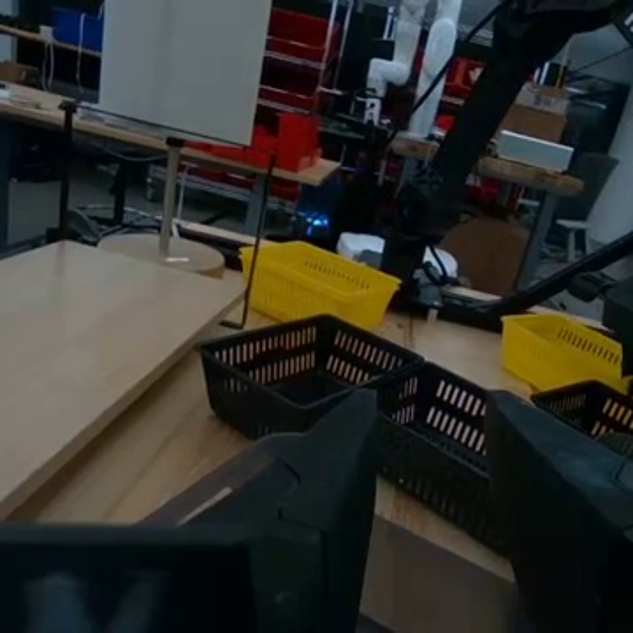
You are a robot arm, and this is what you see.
Fingertips to the black basket at column 283, row 370, what's the distance?
A: 165.1cm B: 41.5cm C: 82.8cm
=> B
